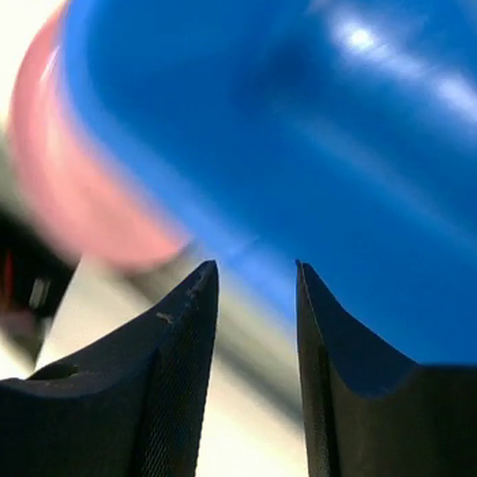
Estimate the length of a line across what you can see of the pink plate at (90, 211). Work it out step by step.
Actual span: about 17.8 cm
Edges: (20, 70), (131, 270)
Span in pixels = sqrt((131 - 20)^2 + (270 - 70)^2) = 229 px
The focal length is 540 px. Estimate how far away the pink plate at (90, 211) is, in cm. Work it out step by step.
Distance = focal length * actual span / span in pixels = 540 * 17.8 / 229 = 42.0 cm
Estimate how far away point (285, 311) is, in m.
0.203
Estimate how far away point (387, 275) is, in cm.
25.8
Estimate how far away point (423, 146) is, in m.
0.318
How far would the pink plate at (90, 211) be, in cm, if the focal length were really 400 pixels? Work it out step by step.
Distance = focal length * actual span / span in pixels = 400 * 17.8 / 229 = 31.1 cm
